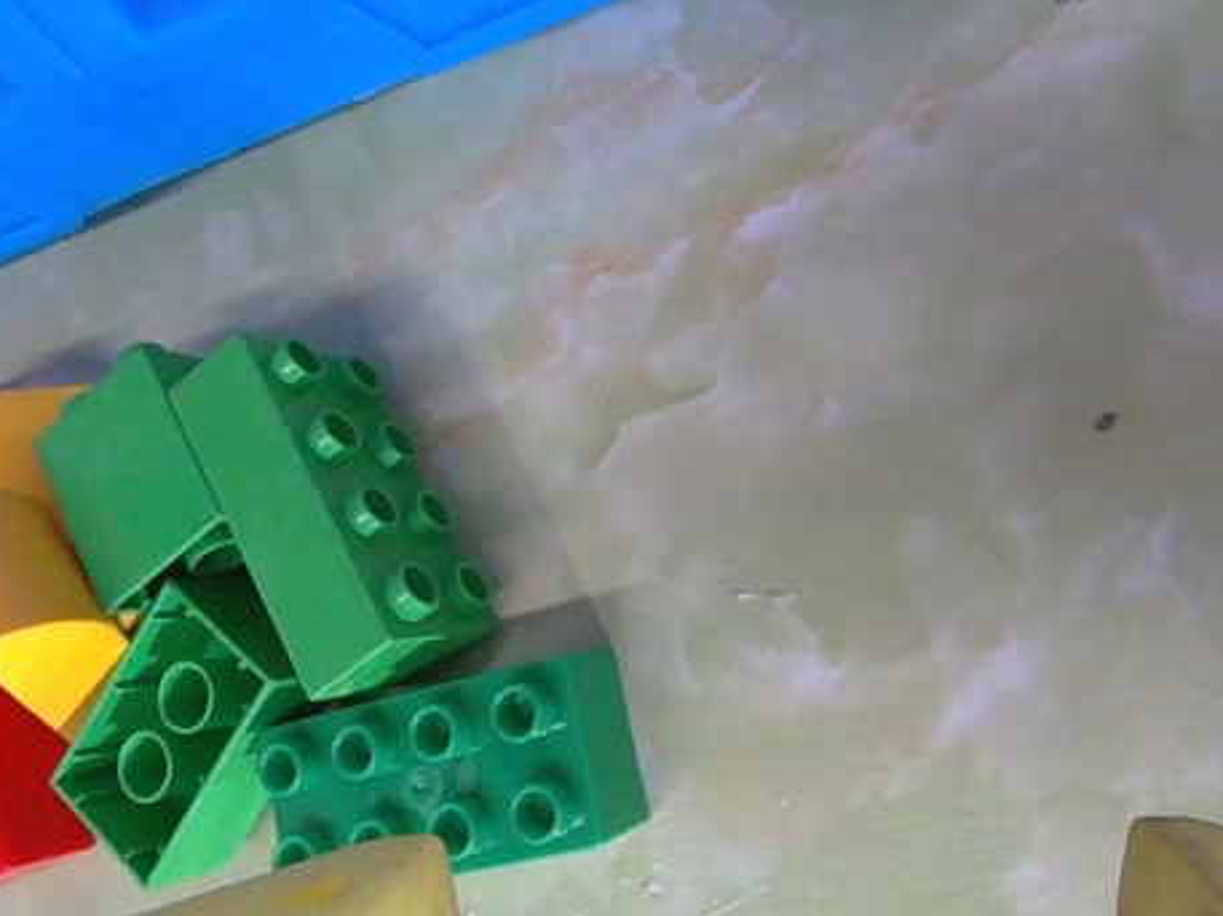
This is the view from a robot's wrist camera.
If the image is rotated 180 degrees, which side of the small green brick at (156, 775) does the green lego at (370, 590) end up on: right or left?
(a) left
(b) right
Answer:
a
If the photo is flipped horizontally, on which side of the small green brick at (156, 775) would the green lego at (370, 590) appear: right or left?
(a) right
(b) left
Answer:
b
